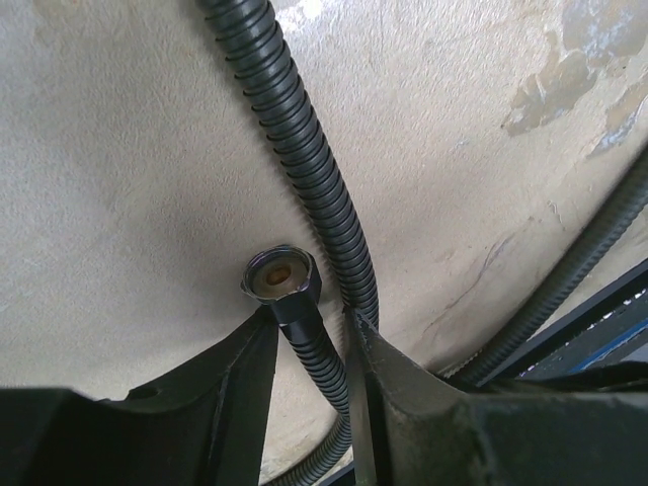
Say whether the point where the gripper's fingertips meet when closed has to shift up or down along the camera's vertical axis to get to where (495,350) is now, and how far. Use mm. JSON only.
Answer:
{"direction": "down", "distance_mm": 39}

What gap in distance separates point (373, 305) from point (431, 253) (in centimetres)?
3.3

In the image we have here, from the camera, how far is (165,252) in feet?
0.38

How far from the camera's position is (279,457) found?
0.23 metres

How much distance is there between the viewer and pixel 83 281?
0.363 feet

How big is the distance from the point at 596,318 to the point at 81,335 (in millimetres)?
321

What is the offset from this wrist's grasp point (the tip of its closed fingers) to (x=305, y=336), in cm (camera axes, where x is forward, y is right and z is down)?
(-1.0, -0.1, 0.7)

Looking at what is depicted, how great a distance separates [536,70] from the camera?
12.4 cm

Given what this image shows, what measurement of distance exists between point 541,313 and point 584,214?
0.203 ft

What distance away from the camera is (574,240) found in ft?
0.67

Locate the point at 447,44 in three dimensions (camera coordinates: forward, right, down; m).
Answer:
(0.107, 0.032, -0.055)

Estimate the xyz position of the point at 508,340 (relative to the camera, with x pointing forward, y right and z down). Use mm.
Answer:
(233, 106, 56)

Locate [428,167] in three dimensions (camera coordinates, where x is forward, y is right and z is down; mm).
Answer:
(133, 33, -26)

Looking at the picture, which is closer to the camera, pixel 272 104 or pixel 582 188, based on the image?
pixel 272 104

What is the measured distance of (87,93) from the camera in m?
0.08

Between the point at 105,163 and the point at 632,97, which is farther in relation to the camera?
the point at 632,97

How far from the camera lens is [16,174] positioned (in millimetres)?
87

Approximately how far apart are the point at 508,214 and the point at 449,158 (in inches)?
2.02

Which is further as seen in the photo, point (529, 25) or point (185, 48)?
point (529, 25)

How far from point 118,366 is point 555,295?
0.21 meters

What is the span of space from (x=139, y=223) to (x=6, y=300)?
0.04 metres

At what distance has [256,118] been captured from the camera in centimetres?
10.0

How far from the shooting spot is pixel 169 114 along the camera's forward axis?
0.300 ft

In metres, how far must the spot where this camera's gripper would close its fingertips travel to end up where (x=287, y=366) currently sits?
0.04

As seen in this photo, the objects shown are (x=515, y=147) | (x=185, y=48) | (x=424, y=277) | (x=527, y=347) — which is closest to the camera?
(x=185, y=48)

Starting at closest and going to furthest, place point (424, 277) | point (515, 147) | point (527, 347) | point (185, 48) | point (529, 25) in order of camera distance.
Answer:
1. point (185, 48)
2. point (529, 25)
3. point (515, 147)
4. point (424, 277)
5. point (527, 347)

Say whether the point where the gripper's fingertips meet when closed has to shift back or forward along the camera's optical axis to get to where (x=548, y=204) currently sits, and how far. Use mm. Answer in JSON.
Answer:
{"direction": "forward", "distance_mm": 25}
